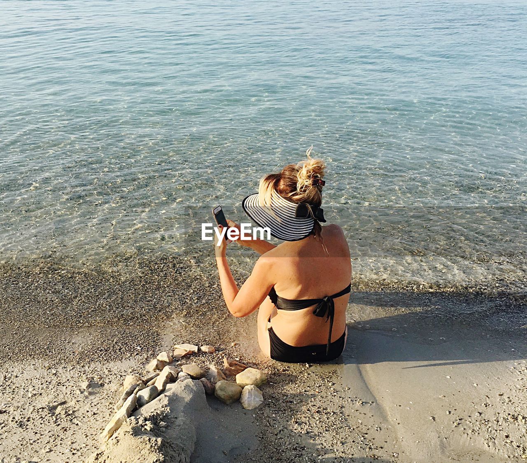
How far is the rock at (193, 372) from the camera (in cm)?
381.1
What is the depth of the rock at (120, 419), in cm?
320.1
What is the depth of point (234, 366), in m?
4.03
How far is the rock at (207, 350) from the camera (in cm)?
438.7
